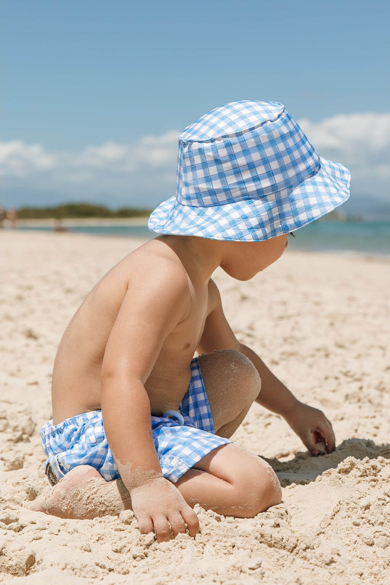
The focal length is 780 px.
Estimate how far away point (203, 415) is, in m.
1.14
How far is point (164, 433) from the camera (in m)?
1.02
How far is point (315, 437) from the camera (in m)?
1.28
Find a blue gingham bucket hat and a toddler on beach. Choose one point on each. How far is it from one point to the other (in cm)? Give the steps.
Blue gingham bucket hat: pixel (247, 176), depth ≈ 104.8 cm
Toddler on beach: pixel (178, 314), depth ≈ 101.1 cm
Difference across the image ≈ 20.6 cm
Depth difference = 104.8 - 101.1 = 3.7 cm
Total distance = √(difference across the image² + depth difference²) = √(20.6² + 3.7²) = 20.9 cm
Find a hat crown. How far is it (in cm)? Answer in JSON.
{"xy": [242, 154], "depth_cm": 104.6}
